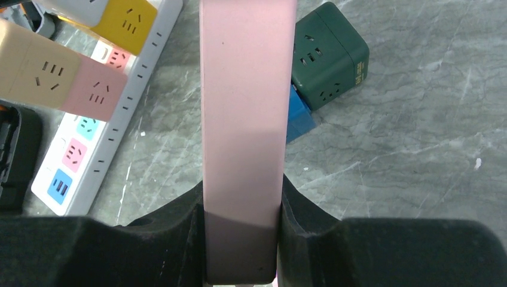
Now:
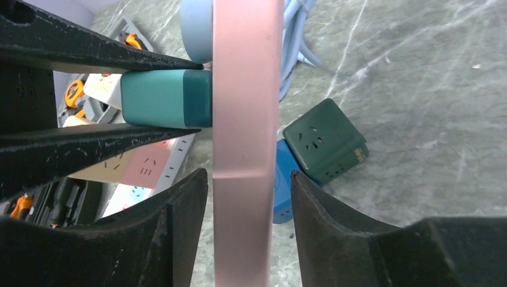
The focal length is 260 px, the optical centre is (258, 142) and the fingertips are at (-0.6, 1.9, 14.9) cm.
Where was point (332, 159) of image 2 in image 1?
[329, 76]
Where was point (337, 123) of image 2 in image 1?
[339, 30]
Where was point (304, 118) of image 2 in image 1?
[299, 25]
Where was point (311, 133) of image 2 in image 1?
[307, 43]
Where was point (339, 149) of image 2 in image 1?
[340, 62]
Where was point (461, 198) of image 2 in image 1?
[462, 121]
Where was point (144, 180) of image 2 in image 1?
[95, 110]
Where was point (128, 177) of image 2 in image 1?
[73, 104]
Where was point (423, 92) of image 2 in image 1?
[431, 6]
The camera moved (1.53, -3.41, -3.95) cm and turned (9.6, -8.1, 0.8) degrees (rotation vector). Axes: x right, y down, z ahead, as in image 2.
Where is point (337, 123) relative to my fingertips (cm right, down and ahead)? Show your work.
Same point in image 1: (339, 30)
Lens distortion: small
Without the rotation = (339, 30) rotated by (-9.6, 8.1, -0.8) degrees = (374, 73)
Disparity in y = 73 − 123 = -50 px
Pixels from centre = 73 − 142 = -69 px
Depth = (focal length × move down − pixels from centre × move ahead) ÷ disparity = (260 × (-3.41) − (-69) × (-3.95)) ÷ (-50) = (-886.6 − 272.55) ÷ (-50) = -1159.15 ÷ (-50) = 23.2 cm
Right of the camera = (x − centre x) × depth ÷ focal length = (337 − 258) × 23.2 ÷ 260 = 7.0 cm
Down from the camera = (y − centre y) × depth ÷ focal length = (123 − 142) × 23.2 ÷ 260 = -1.7 cm
From the fingertips = (right, down, depth) − fingertips = (7.0, -1.7, 23.2) − (-0.6, 1.9, 14.9) = (7.6, -3.6, 8.3) cm
Between the fingers? no
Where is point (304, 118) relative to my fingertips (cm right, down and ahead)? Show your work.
Same point in image 1: (299, 25)
Lens distortion: small
Without the rotation = (299, 25) rotated by (-9.6, 8.1, -0.8) degrees = (333, 71)
Disparity in y = 71 − 118 = -47 px
Pixels from centre = 71 − 142 = -71 px
Depth = (focal length × move down − pixels from centre × move ahead) ÷ disparity = (260 × (-3.41) − (-71) × (-3.95)) ÷ (-47) = (-886.6 − 280.45) ÷ (-47) = -1167.05 ÷ (-47) = 24.8 cm
Right of the camera = (x − centre x) × depth ÷ focal length = (304 − 258) × 24.8 ÷ 260 = 4.4 cm
Down from the camera = (y − centre y) × depth ÷ focal length = (118 − 142) × 24.8 ÷ 260 = -2.3 cm
From the fingertips = (right, down, depth) − fingertips = (4.4, -2.3, 24.8) − (-0.6, 1.9, 14.9) = (5.0, -4.2, 9.9) cm
Between the fingers? no
